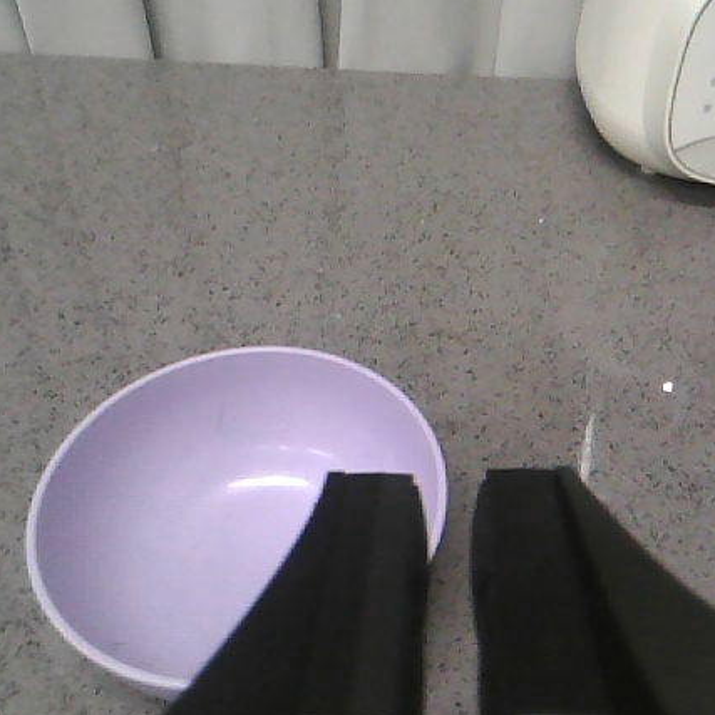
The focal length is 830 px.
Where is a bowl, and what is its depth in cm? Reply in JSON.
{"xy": [173, 503], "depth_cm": 31.8}
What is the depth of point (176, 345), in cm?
41.3
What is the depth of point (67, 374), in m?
0.395
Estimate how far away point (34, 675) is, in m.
0.288
